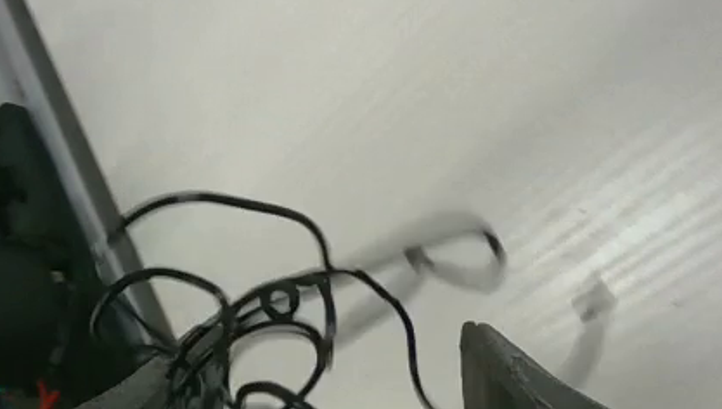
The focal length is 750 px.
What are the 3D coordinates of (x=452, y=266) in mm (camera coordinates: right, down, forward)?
(29, 19, 234)

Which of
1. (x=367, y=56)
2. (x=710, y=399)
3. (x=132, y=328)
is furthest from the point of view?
(x=132, y=328)

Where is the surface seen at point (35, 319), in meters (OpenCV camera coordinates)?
(-0.125, 0.044, 0.282)

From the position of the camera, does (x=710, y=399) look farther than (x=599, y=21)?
No

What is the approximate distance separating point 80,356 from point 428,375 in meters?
0.148

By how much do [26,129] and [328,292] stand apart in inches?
6.90

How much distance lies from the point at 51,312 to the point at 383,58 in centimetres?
16.2

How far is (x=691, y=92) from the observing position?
0.206m

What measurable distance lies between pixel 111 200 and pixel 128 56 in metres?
0.062

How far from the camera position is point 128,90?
0.320 m

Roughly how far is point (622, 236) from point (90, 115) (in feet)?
0.764

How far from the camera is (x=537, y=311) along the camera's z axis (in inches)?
8.60

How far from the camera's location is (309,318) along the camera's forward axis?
25.9 cm

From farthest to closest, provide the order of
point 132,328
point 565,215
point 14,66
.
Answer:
point 14,66 → point 132,328 → point 565,215

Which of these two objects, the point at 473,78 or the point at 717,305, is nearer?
the point at 717,305

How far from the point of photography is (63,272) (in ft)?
0.997

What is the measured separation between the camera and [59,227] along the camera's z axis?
1.029 ft

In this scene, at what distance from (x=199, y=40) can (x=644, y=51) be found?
0.170m

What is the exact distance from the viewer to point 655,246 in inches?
8.05

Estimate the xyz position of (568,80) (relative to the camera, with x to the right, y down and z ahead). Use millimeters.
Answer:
(61, -36, 224)

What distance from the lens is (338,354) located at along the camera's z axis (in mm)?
251

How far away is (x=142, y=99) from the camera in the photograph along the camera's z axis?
0.315 m

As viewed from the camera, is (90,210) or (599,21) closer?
(599,21)
